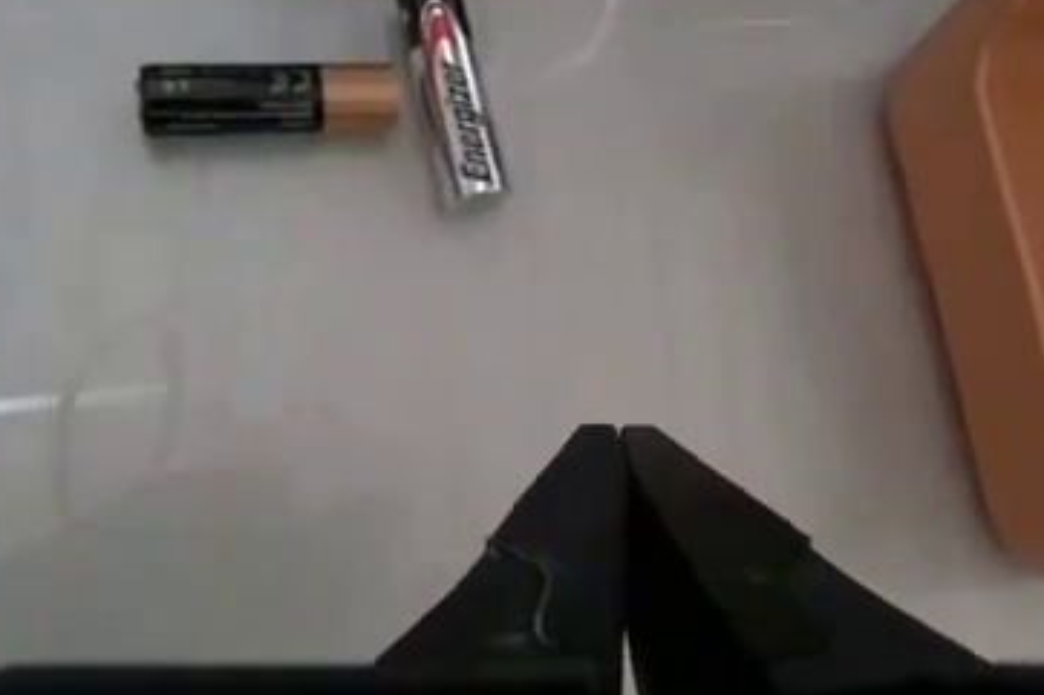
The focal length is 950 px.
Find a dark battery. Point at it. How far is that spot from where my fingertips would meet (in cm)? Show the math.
Where the fingertips would meet: at (611, 461), depth ≈ 10.9 cm
Dark battery: at (272, 96), depth ≈ 17.7 cm
Ahead = object depth - fingertip depth = 17.7 - 10.9 = 6.8 cm
Right of the fingertips ≈ -5.7 cm
Down from the fingertips ≈ -5.7 cm
Straight-line distance = √(ahead² + right² + down²) = √(6.8² + (-5.7)² + (-5.7)²) = 10.5 cm
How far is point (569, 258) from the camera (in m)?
0.200
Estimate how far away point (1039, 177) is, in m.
0.243
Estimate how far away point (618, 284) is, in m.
0.202
